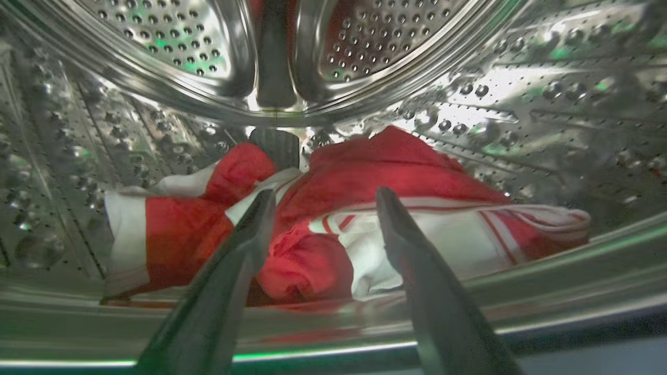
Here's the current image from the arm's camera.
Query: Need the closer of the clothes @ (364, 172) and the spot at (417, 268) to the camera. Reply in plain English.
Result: Checking the clothes @ (364, 172) against the spot at (417, 268), the one with less depth is the spot at (417, 268).
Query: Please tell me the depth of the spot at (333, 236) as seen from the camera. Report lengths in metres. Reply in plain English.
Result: The spot at (333, 236) has a depth from the camera of 0.162 m.
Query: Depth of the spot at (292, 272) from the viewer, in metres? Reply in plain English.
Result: In camera coordinates, the spot at (292, 272) has a depth of 0.157 m.
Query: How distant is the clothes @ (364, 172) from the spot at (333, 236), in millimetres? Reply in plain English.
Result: Straight-line distance, the spot at (333, 236) to the clothes @ (364, 172): 47 mm.
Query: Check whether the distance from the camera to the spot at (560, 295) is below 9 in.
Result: Yep.
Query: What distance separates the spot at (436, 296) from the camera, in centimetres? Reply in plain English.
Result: Measured from the camera, the spot at (436, 296) is 6.4 cm away.
